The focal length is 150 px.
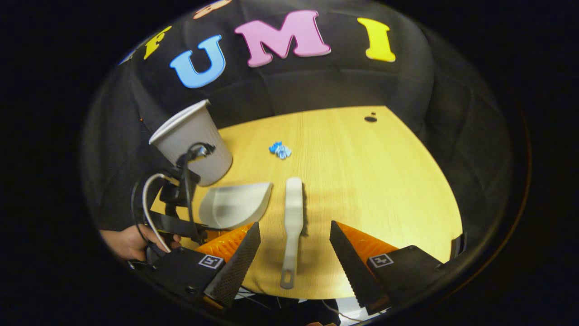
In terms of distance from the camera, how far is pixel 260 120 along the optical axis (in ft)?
2.300

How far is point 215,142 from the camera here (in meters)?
0.391

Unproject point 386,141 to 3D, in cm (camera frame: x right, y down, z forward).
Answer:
(31.0, -9.1, 39.1)

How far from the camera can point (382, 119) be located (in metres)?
0.487

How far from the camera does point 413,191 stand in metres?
0.252

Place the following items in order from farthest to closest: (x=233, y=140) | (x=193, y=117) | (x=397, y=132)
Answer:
(x=233, y=140)
(x=397, y=132)
(x=193, y=117)

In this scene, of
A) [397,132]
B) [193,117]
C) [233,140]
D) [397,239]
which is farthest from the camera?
[233,140]

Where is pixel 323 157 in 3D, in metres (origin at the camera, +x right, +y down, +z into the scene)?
(0.096, -0.029, 0.411)

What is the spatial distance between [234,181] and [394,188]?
0.448 meters

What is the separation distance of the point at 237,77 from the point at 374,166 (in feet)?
2.169

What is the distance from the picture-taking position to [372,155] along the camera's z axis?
1.205 feet

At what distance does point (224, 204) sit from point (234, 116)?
54.3cm

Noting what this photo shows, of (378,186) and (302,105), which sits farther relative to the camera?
(302,105)

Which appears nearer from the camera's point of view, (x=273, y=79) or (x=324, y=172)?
(x=324, y=172)

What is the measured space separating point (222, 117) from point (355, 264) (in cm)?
82.1

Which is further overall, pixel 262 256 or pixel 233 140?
pixel 233 140

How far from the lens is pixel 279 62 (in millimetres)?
445

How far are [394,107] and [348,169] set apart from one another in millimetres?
564

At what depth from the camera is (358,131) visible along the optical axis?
0.465 m

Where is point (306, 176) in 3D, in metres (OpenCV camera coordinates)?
(0.043, 0.029, 0.374)

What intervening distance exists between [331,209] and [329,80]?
0.571m

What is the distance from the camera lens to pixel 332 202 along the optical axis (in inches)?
11.79

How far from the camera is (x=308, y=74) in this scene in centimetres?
49.0
